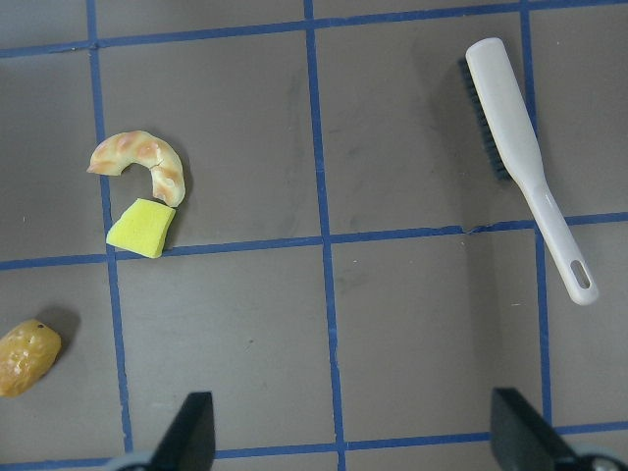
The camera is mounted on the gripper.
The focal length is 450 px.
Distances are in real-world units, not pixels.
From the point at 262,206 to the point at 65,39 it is 290 millimetres.
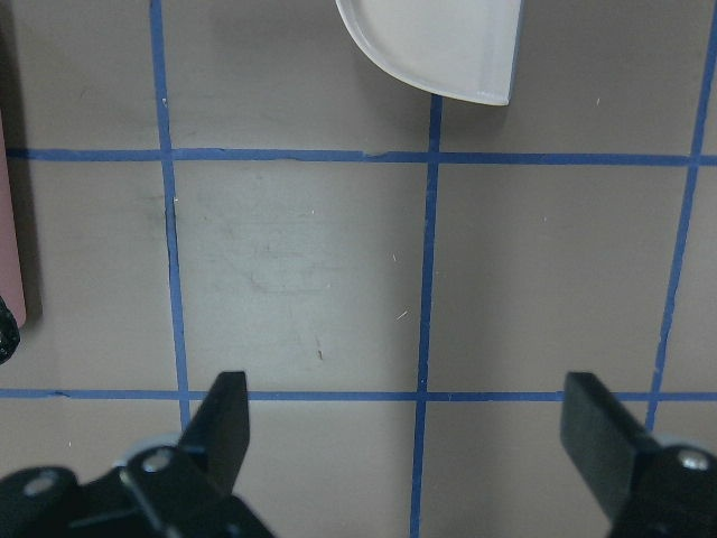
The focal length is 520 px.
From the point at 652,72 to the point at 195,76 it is 411 millimetres.
